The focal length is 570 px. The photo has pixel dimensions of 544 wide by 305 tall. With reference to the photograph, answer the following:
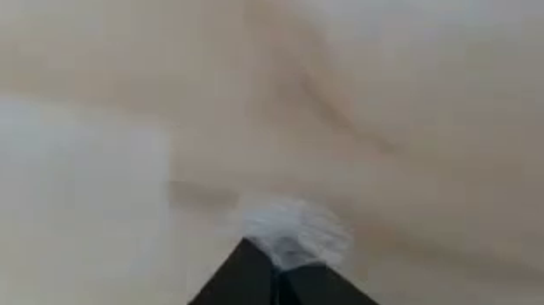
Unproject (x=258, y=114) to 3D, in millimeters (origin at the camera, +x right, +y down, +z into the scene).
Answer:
(-4, -9, 141)

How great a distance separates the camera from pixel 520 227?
4.87 inches

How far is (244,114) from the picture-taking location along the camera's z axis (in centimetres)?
14.2

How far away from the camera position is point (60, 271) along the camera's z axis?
0.169 meters

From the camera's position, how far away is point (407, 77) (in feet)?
0.421

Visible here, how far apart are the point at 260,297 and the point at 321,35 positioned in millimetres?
74

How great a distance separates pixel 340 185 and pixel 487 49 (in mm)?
43

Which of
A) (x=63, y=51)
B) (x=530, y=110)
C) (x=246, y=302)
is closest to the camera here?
(x=246, y=302)

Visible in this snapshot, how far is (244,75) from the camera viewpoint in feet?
0.463

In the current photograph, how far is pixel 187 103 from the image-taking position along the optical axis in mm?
147

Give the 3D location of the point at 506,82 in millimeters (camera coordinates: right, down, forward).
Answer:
(48, -14, 122)

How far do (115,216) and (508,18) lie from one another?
111mm

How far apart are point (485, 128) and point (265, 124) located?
0.162 ft

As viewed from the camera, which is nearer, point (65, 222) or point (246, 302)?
point (246, 302)

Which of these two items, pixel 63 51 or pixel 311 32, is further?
pixel 63 51

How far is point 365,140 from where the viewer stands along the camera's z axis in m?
0.133

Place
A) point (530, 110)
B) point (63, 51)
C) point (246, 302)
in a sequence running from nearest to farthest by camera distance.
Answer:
1. point (246, 302)
2. point (530, 110)
3. point (63, 51)

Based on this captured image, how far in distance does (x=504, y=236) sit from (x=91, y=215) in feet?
0.358

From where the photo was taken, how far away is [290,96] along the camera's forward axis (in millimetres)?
138

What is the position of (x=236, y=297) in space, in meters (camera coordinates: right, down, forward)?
(-0.005, 0.020, 0.077)

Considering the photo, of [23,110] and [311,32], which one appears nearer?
[311,32]

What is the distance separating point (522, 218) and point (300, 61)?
59 millimetres

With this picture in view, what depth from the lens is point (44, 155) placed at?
16.6cm
